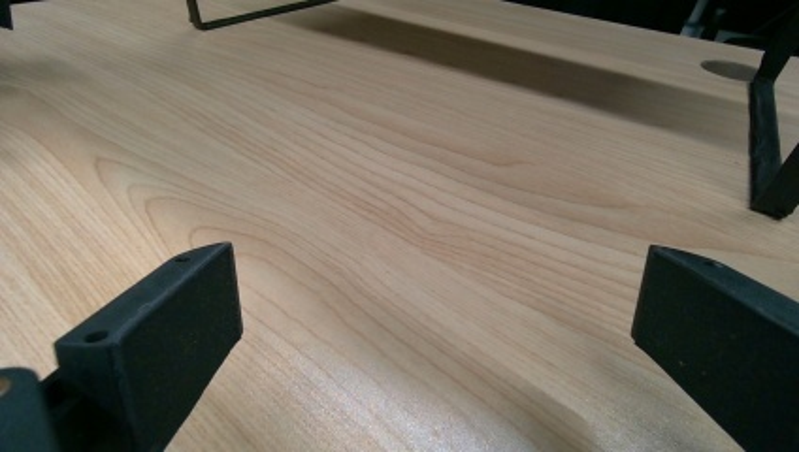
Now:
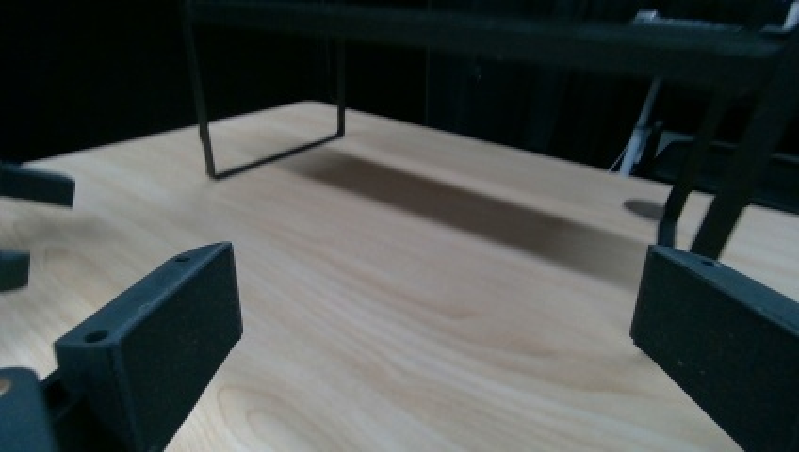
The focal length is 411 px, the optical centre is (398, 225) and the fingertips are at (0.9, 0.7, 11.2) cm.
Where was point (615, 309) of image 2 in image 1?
[706, 165]
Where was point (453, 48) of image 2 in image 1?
out of view
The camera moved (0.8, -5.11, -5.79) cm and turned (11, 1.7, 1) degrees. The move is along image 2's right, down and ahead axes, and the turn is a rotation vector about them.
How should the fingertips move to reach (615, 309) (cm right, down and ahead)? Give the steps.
In image 1: (706, 165)
Lens distortion: small
Corrected for the turn = (706, 165) rotated by (-11, -1.7, -1) degrees = (684, 240)
Shift in x = 684 - 615 = 69 px
Pixels from centre = 684 - 398 = 286 px
Depth = (focal length * move right - pixels from centre * move ahead) / shift = (411 * 0.8 - 286 * (-5.79)) / 69 = (328.8 - (-1655.94)) / 69 = 1984.74 / 69 = 28.8 cm
Right of the camera = (x - centre x) * depth / focal length = (615 - 398) * 28.8 / 411 = 15.2 cm
Down from the camera = (y - centre y) * depth / focal length = (309 - 225) * 28.8 / 411 = 5.9 cm
Offset = (right, down, depth) - fingertips = (15.2, 5.9, 28.8) - (0.9, 0.7, 11.2) = (14.3, 5.2, 17.6) cm
Between the fingers? no
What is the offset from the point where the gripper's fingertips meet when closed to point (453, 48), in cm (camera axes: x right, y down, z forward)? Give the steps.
In image 1: out of view, so can't triangulate
Estimated depth: about 22.9 cm
Right of the camera: about 3.0 cm
Down from the camera: about -10.0 cm
Offset = (right, down, depth) - fingertips = (3.0, -10.0, 22.9) - (0.9, 0.7, 11.2) = (2.1, -10.7, 11.7) cm
Between the fingers? no
